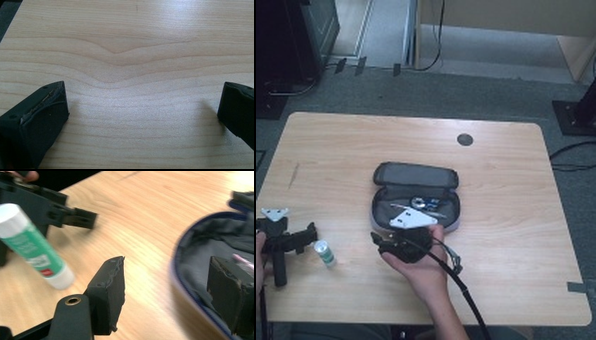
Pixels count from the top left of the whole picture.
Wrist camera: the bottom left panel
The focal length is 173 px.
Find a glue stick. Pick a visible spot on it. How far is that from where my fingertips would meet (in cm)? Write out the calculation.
Where the fingertips would meet: at (166, 270), depth ≈ 11.2 cm
Glue stick: at (28, 245), depth ≈ 14.3 cm
Forward = object depth − fingertip depth = 14.3 − 11.2 = 3.1 cm
Right of the fingertips ≈ -11.3 cm
Down from the fingertips ≈ -1.9 cm
Straight-line distance = √(forward² + right² + down²) = √(3.1² + (-11.3)² + (-1.9)²) = 11.9 cm
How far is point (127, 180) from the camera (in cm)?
34.0
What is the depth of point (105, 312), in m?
0.07
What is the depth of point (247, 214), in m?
0.19
